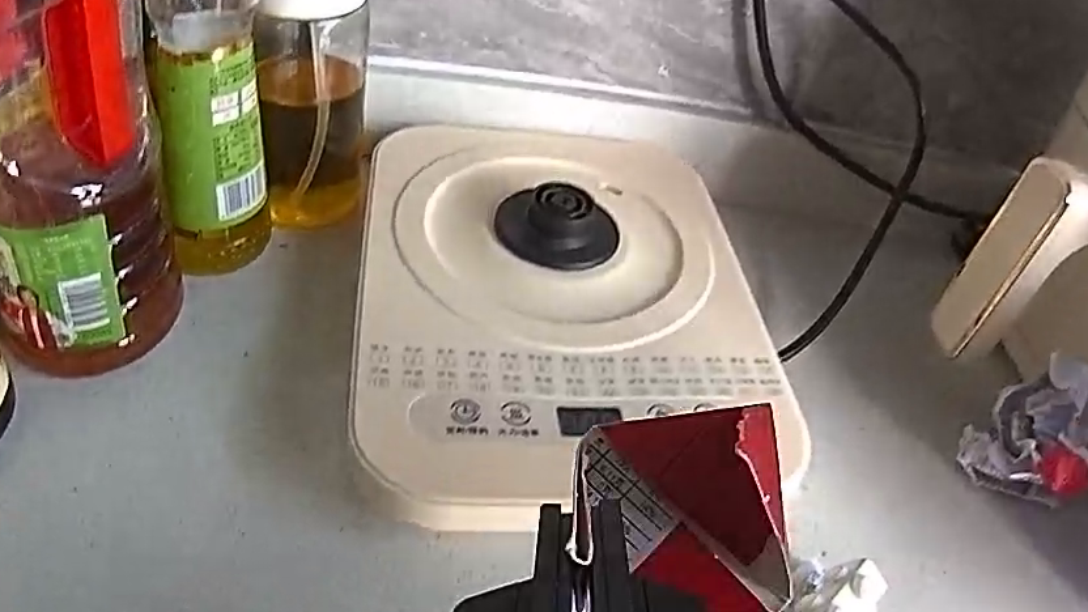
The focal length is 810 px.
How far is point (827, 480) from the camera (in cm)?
32.2
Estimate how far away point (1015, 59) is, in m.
0.414
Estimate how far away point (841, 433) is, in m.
0.344
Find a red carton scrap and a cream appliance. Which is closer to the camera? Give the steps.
Red carton scrap: pixel (698, 480), depth ≈ 12.9 cm
Cream appliance: pixel (545, 285), depth ≈ 33.2 cm
Compare the depths: 12.9 < 33.2
Answer: red carton scrap
